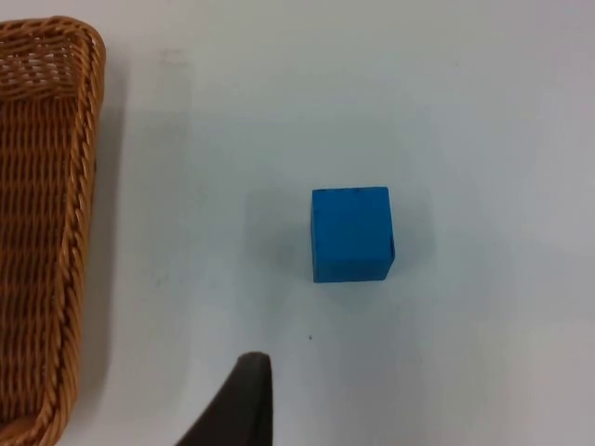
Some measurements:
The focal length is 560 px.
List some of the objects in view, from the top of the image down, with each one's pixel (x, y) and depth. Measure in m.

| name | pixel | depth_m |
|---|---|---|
| brown wicker basket | [51, 70] | 0.426 |
| blue cube | [351, 229] | 0.353 |

